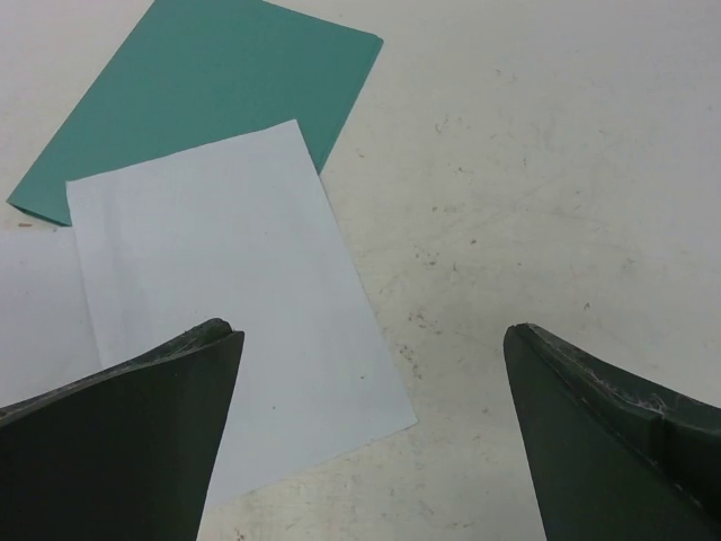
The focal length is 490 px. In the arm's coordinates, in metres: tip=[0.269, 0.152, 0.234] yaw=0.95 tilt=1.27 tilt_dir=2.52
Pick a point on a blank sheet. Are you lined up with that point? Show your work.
Blank sheet: at (208, 233)
Going straight down, the gripper lands at: (378, 416)
Error right in the image ≈ -0.147 m
Error up in the image ≈ 0.153 m
Image right, in the arm's axes = (cos(yaw), sin(yaw)) = (cos(0.95), sin(0.95)) = (0.582, 0.813)
Image up, in the arm's axes = (-sin(yaw), cos(yaw)) = (-0.813, 0.582)
Move = error right × image right + error up × image up = -0.147 × (0.582, 0.813) + 0.153 × (-0.813, 0.582) = (-0.210, -0.030) m
Target = tip + move = (0.269, 0.152) + (-0.210, -0.030) = (0.059, 0.122) m
Distance to move = √((-0.210)² + (-0.030)²) = 0.212 m
Lined up (within 0.02 m)? 0.212 ≥ 0.02, so no
